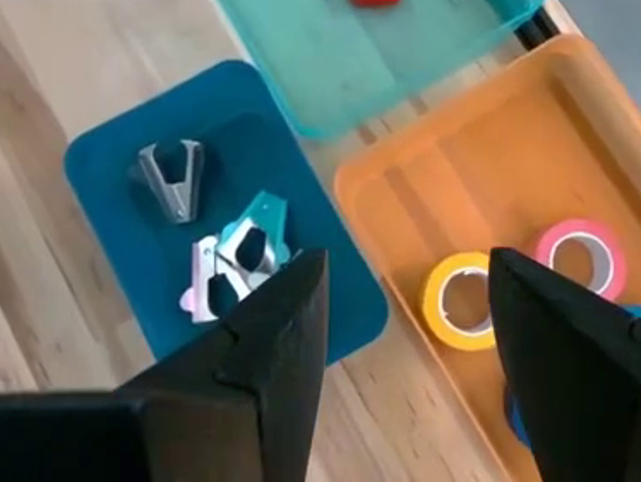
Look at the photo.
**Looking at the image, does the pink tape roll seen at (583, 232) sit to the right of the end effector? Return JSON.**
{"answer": true}

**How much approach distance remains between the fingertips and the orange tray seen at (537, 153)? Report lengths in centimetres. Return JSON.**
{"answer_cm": 28.0}

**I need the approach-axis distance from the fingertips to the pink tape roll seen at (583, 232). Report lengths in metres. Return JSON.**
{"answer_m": 0.231}

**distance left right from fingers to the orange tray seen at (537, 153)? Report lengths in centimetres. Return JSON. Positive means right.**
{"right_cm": 11.3}

